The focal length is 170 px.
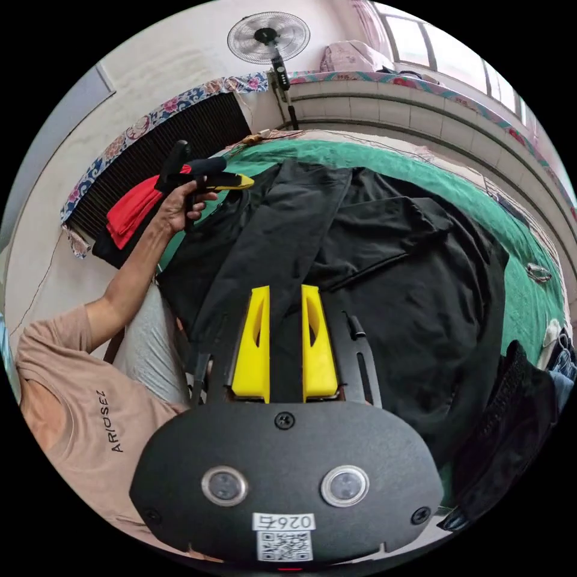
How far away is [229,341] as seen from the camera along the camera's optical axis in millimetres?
78

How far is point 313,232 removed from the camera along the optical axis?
327 millimetres

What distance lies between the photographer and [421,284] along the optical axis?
233mm

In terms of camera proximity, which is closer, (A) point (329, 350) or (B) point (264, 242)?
(A) point (329, 350)

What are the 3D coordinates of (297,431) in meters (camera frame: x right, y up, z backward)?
(0.002, -0.043, -0.041)

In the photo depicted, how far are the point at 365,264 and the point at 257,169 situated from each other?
582 millimetres

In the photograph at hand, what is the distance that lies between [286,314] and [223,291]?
5.23 inches

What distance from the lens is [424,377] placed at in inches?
6.88

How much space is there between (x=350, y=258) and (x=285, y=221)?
0.168 meters

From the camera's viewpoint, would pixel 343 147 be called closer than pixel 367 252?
No

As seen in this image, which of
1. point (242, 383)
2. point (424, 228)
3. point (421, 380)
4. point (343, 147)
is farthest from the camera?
point (343, 147)

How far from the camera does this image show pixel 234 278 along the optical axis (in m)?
0.322

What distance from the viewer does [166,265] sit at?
44.6 cm

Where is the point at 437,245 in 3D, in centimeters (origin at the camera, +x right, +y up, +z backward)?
(28.2, 8.8, -24.0)

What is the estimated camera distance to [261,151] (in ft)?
2.020

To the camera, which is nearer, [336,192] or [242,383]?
[242,383]

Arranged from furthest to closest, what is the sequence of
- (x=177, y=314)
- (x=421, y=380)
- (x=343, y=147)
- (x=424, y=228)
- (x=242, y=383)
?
1. (x=343, y=147)
2. (x=177, y=314)
3. (x=424, y=228)
4. (x=421, y=380)
5. (x=242, y=383)

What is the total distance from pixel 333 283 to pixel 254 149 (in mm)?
826

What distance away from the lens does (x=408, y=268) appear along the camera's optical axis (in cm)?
25.1

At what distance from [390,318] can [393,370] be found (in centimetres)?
7.8

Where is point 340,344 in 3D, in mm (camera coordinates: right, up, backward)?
(24, -25, -76)

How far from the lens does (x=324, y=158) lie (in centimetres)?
46.3

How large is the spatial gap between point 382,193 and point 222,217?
0.431 metres
